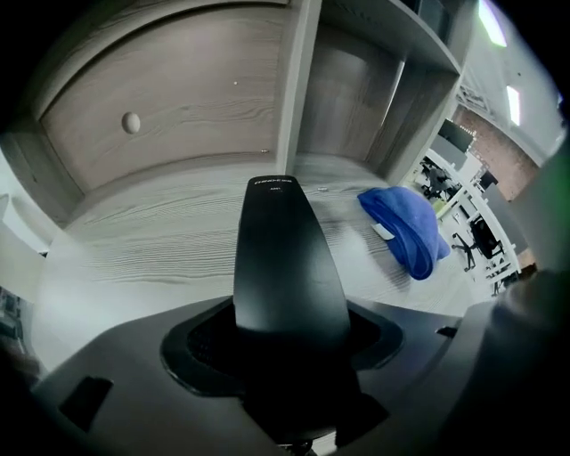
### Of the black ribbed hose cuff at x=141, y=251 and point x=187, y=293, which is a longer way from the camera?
can't see any black ribbed hose cuff

### Based on this photo, what's the distance between point x=335, y=170 and point x=219, y=126?
approximately 24.5 cm

### Depth reading at the crumpled blue cloth at x=407, y=229?
approximately 12.3 cm

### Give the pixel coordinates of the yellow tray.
not in frame

### Point x=189, y=148 is how far from the camera?
approximately 21.8 cm

